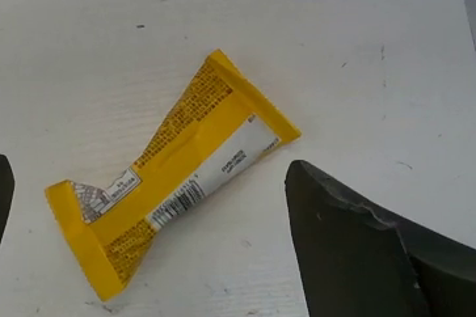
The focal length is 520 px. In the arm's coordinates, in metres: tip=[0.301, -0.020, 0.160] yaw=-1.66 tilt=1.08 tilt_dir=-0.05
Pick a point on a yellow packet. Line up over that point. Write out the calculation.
Yellow packet: at (223, 126)
Going straight down, the gripper lands at: (171, 191)
Gap right in the picture ≈ 0.027 m
Gap up in the picture ≈ 0.035 m
Picture right, in the arm's axes = (cos(yaw), sin(yaw)) = (cos(-1.66), sin(-1.66)) = (-0.089, -0.996)
Picture up, in the arm's axes = (-sin(yaw), cos(yaw)) = (0.996, -0.089)
Move = gap right × picture right + gap up × picture up = 0.027 × (-0.089, -0.996) + 0.035 × (0.996, -0.089) = (0.032, -0.030) m
Goal = tip + move = (0.301, -0.020) + (0.032, -0.030) = (0.333, -0.050) m
Distance to move = √(0.032² + (-0.030)²) = 0.044 m
Lined up before moving (within 0.02 m)? 0.044 ≥ 0.02, so no
